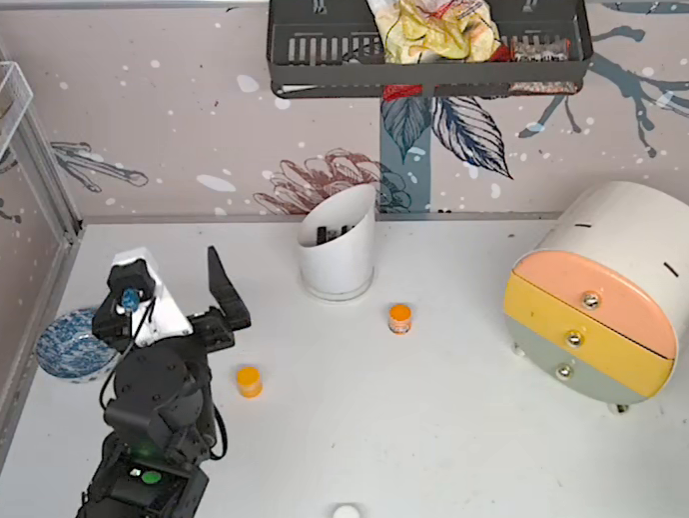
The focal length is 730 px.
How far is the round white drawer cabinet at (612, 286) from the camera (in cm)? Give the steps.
Physical span ≈ 29.3 cm
Edges: (561, 388), (663, 184)
Apparent span = √((663 − 561)² + (388 − 184)²) = 228 px
Distance = focal length × physical span ÷ apparent span = 730 × 29.3 ÷ 228 = 93.8 cm
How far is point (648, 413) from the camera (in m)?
0.989
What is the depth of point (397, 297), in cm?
112.2
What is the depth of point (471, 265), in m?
1.199
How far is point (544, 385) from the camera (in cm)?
101.2
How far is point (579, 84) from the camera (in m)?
0.920
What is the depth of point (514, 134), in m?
1.180
